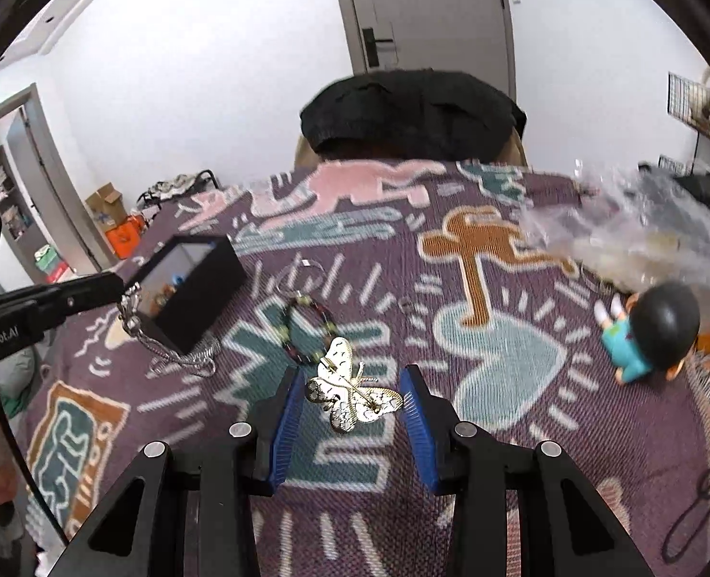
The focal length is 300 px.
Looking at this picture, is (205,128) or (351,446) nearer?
(351,446)

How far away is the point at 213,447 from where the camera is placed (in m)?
0.065

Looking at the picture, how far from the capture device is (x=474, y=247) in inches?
11.52

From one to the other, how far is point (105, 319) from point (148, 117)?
75.74 inches

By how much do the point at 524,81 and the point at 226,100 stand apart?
5.436 ft

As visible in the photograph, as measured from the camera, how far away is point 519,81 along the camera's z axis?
110.4 centimetres

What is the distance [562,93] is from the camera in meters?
0.774

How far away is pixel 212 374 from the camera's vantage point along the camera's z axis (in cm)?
22.8

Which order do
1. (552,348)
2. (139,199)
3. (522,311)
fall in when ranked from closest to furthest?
1. (552,348)
2. (522,311)
3. (139,199)

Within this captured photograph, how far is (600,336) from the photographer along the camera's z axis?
0.187 metres

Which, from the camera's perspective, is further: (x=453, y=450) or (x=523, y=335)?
(x=523, y=335)

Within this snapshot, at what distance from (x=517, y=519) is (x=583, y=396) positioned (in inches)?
3.99

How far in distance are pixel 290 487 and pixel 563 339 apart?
0.761ft

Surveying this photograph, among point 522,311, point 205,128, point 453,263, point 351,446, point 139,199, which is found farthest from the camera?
point 139,199

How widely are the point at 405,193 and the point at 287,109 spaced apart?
1.440m

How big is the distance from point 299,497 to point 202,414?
106 millimetres

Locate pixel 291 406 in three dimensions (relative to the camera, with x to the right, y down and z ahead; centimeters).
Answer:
(-2.2, 4.0, 9.5)

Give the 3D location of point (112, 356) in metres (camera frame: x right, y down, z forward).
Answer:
(-0.291, 0.079, 0.259)

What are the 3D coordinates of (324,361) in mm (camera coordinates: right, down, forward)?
(-13, 31, 124)

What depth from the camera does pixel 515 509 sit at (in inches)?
4.66

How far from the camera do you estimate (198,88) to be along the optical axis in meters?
1.298

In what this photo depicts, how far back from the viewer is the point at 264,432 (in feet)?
0.251

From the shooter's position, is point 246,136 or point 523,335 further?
point 246,136
